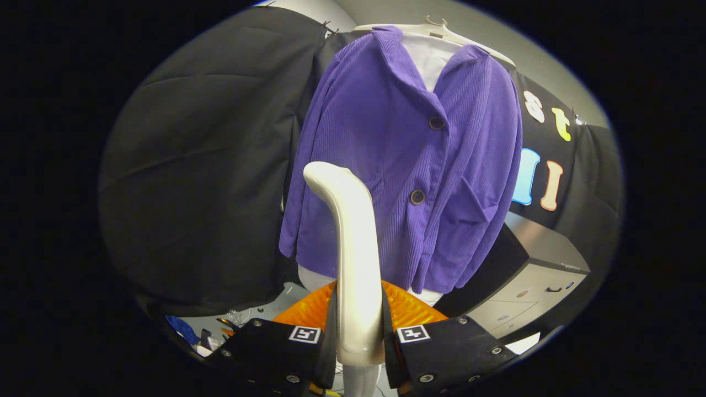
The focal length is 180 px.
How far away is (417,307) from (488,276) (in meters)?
0.360

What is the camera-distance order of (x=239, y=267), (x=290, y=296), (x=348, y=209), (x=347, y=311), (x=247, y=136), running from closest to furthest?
(x=347, y=311) < (x=348, y=209) < (x=247, y=136) < (x=239, y=267) < (x=290, y=296)

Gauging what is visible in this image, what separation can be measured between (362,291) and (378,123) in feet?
0.766

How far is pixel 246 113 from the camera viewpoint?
1.756ft

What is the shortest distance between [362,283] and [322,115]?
27.2 centimetres

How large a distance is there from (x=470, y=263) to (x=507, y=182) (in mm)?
182

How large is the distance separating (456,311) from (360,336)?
0.447 m

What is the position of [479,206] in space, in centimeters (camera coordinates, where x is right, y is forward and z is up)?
(15.9, 20.2, -0.1)

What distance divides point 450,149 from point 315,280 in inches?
13.91

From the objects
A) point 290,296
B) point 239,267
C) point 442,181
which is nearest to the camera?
point 442,181

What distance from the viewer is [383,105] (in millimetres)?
216

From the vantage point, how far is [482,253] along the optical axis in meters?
0.268

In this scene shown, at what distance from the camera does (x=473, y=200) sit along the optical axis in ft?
0.666

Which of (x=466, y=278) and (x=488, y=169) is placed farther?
(x=466, y=278)

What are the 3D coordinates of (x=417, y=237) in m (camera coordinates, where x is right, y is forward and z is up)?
(0.075, 0.219, -0.046)

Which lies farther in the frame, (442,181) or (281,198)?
(281,198)

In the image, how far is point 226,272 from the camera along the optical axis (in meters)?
0.640

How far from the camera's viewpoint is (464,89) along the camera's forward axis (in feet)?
0.570

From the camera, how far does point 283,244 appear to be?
33.4 centimetres

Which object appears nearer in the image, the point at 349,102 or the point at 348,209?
the point at 348,209

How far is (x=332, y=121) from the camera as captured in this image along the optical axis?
244mm

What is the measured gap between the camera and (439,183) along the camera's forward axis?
0.709ft

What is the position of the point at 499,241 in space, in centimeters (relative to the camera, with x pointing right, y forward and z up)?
(33.0, 32.1, -9.6)
